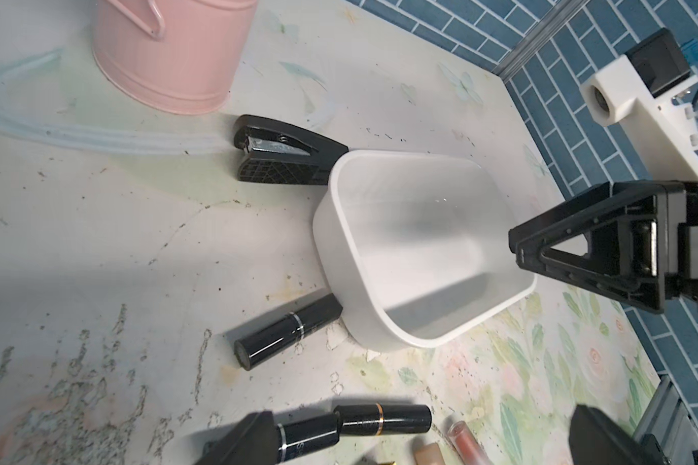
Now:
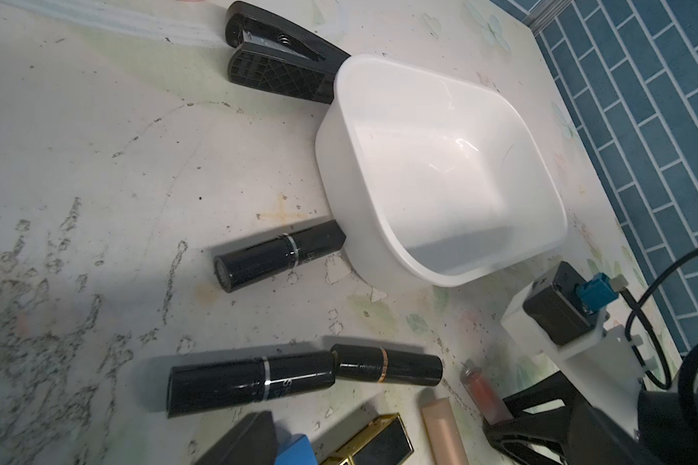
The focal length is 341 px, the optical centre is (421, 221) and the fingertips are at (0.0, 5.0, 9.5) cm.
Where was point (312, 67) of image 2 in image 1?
[308, 162]
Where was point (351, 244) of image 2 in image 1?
[347, 313]
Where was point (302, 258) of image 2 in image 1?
[306, 332]
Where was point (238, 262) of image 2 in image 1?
[255, 344]
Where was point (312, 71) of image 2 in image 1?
[308, 165]
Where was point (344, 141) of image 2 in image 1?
[337, 228]
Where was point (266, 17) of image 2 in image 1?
[268, 124]
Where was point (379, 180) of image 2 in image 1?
[368, 251]
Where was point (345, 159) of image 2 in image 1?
[339, 241]
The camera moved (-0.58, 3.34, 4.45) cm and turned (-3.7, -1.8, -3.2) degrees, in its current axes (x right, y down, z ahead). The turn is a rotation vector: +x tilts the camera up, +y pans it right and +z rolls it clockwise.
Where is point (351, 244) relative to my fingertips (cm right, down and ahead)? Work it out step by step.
Same point in image 1: (347, 313)
Lens distortion: small, but non-square pixels can throw off triangulation
Depth by eye: about 22.7 cm
Right of the camera = (x - centre x) * depth / focal length = (351 - 421) * 22.7 / 341 = -4.7 cm
Down from the camera = (y - centre y) * depth / focal length = (244 - 221) * 22.7 / 341 = 1.5 cm
From the fingertips = (right, down, depth) - fingertips = (-4.7, 1.5, 22.7) - (0.0, 5.0, 9.5) = (-4.7, -3.5, 13.2) cm
Between the fingers? no
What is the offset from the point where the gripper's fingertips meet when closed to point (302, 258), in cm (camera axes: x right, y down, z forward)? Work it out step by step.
Same point in image 1: (306, 332)
Lens distortion: small, but non-square pixels can throw off triangulation
Depth by eye: about 20.7 cm
Right of the camera: about -7.3 cm
Down from the camera: about 2.1 cm
From the fingertips = (right, down, depth) - fingertips = (-7.3, 2.1, 20.7) - (0.0, 5.0, 9.5) = (-7.3, -2.9, 11.2) cm
Between the fingers? no
